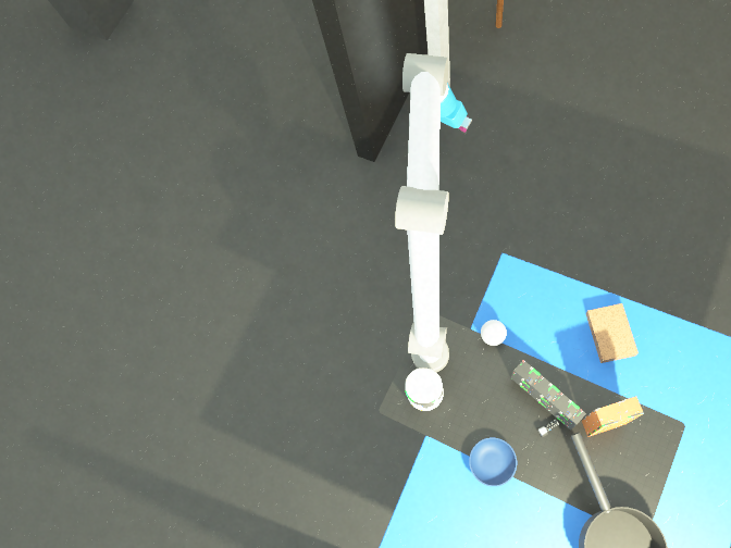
How far off is the bowl located at (493, 462) from whoever took this picture in cm?

Approximately 156 cm.

Let me know the depth of the ball located at (493, 332). [cm]

161 cm, roughly.

how far away is point (615, 323) from the camera in this shot
[cm]

I'd say 160 cm.

distance camera the box located at (547, 395)
[cm]

Around 150 cm.

Is point (656, 206) or is point (623, 511) the farther one from the camera?

I think point (656, 206).

Say which is more distant from the camera: point (626, 327) or point (658, 528).

Point (626, 327), by depth.

